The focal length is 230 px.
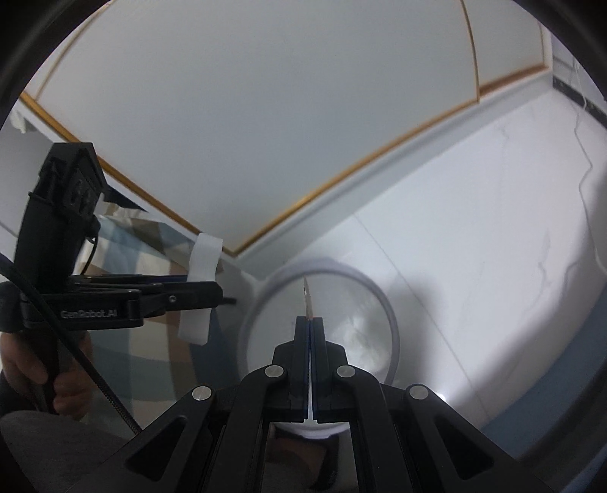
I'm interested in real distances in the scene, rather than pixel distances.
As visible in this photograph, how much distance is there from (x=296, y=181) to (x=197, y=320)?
0.354 metres

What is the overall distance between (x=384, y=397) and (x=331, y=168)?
0.439 metres

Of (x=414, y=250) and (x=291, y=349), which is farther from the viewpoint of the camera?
(x=414, y=250)

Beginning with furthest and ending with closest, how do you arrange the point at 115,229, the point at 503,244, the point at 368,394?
the point at 503,244 → the point at 115,229 → the point at 368,394

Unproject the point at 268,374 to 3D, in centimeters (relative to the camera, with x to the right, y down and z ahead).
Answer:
(-1.5, 4.0, 7.7)

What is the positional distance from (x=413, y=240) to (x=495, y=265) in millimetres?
187

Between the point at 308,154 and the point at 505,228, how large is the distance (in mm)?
435

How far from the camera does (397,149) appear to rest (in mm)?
438

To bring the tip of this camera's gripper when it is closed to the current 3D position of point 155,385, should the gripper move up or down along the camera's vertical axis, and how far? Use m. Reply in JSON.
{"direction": "down", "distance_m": 0.119}

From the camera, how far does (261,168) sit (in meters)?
0.378

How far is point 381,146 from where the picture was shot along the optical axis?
432mm

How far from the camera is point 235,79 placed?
0.240 metres

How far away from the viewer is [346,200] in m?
0.508

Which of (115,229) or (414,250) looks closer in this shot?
(115,229)

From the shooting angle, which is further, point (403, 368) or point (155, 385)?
point (403, 368)

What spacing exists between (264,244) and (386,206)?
0.292m

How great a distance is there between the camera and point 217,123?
0.928ft

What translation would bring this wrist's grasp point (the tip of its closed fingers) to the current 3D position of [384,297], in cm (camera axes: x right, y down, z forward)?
(7.7, -0.1, 10.4)

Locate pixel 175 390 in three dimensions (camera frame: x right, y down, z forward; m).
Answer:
(-0.175, 0.167, 0.236)

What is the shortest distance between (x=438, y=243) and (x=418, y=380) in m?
0.272

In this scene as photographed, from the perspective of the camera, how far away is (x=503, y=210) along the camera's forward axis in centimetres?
37.4

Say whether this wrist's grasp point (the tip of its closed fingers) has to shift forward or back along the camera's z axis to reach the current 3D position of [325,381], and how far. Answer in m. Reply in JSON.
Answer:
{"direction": "back", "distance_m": 0.051}

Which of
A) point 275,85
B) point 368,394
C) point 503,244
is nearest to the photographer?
point 368,394

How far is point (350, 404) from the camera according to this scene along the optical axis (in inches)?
2.65

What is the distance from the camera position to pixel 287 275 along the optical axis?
28.3cm

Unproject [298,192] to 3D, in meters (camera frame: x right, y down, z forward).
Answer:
(-0.021, -0.140, 0.453)

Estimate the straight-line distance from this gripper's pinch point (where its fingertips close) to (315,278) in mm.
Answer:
149
